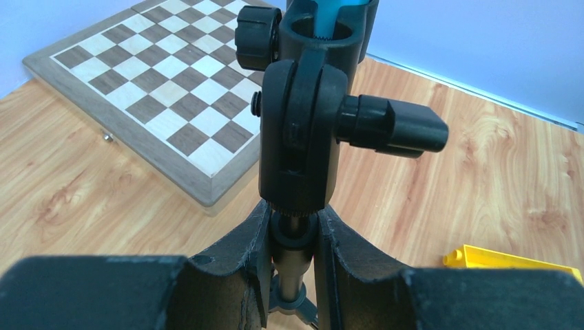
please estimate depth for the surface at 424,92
40.1 centimeters, roughly.
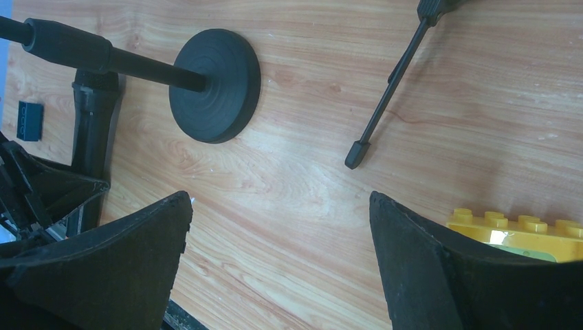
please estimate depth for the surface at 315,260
24.1 centimeters, roughly.
